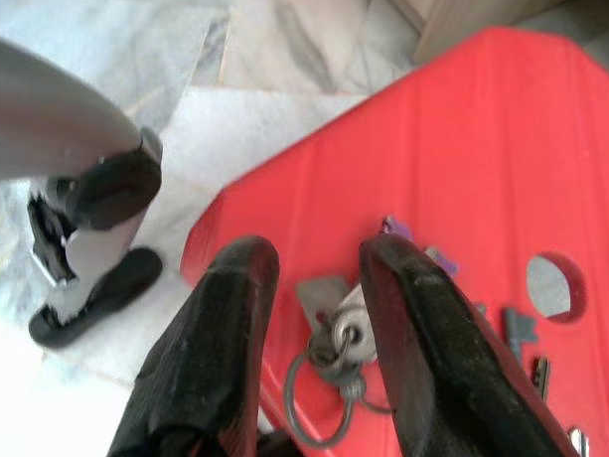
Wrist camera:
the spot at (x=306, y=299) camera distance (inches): 6.6
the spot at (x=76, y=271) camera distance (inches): 15.1
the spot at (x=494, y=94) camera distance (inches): 9.0
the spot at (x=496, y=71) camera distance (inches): 9.2
